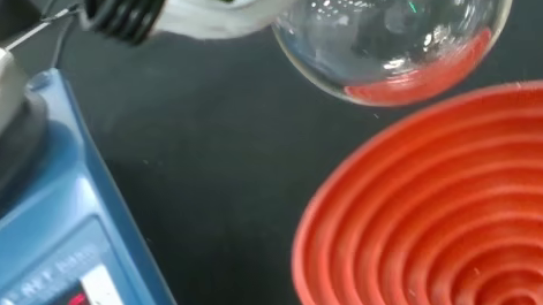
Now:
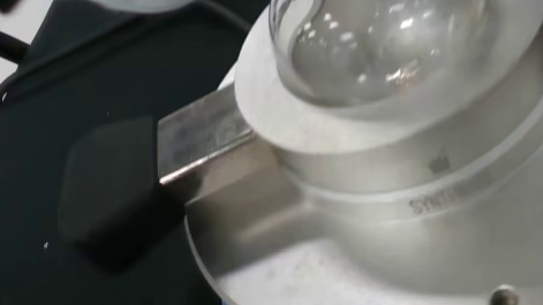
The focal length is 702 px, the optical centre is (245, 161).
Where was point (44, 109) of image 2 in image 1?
out of view
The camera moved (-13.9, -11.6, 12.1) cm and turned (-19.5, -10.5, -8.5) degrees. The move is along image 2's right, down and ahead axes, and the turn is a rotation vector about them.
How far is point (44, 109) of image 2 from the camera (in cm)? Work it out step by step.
Match in image 1: out of view, so can't triangulate
Estimated depth ≈ 46.6 cm
